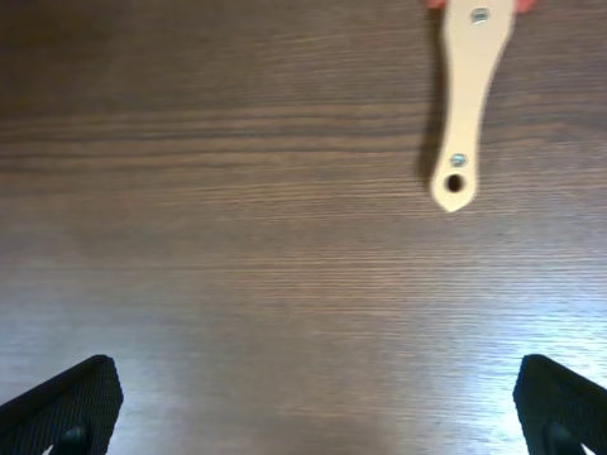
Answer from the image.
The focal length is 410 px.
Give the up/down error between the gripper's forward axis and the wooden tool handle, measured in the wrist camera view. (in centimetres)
Move 8.1cm up.

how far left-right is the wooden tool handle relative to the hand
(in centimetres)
8.9cm to the right or so.

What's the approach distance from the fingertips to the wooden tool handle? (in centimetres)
About 17.1cm.

